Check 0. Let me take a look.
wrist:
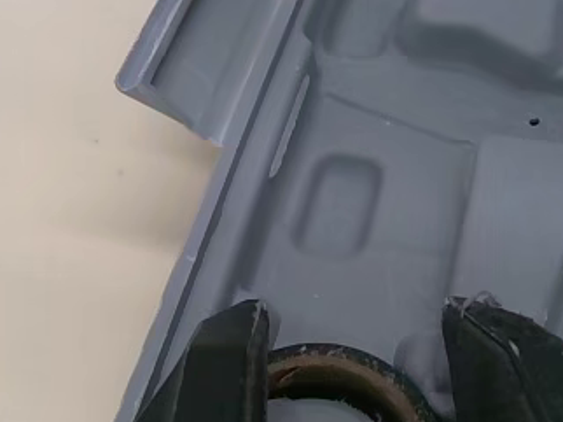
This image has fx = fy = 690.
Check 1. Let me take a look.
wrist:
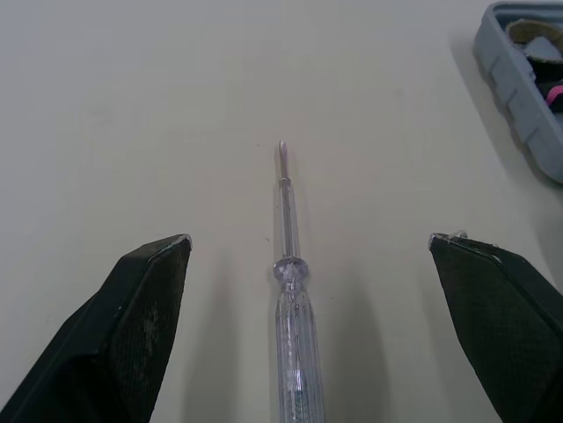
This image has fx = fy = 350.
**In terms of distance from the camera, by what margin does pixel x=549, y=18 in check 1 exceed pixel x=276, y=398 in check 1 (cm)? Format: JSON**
{"value_cm": 9.8}

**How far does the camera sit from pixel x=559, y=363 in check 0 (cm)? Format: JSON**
{"value_cm": 7.2}

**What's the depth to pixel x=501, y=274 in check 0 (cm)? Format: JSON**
{"value_cm": 10.9}

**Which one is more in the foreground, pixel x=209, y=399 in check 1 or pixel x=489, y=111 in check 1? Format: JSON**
{"value": "pixel x=209, y=399 in check 1"}

